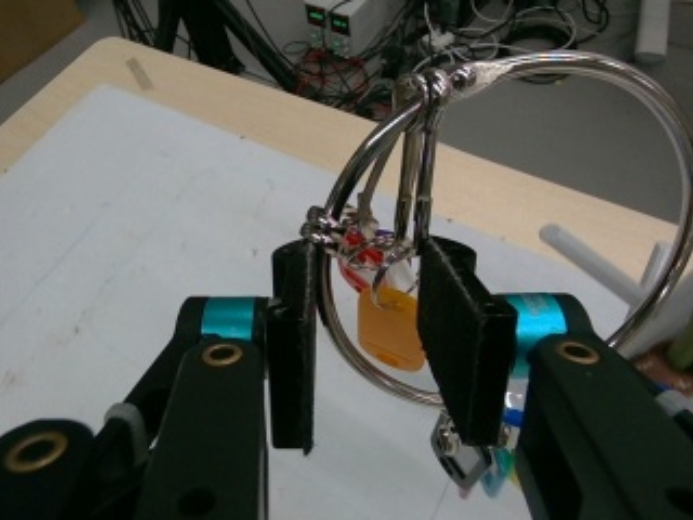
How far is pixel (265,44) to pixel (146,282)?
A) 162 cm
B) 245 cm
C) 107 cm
C
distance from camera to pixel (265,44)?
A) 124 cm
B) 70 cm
A
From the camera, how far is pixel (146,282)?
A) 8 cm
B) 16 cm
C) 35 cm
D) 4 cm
C
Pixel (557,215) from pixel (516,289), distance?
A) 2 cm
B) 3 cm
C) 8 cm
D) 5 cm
C
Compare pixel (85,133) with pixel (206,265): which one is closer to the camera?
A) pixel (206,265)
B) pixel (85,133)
A
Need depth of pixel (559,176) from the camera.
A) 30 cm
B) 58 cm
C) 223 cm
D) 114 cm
D
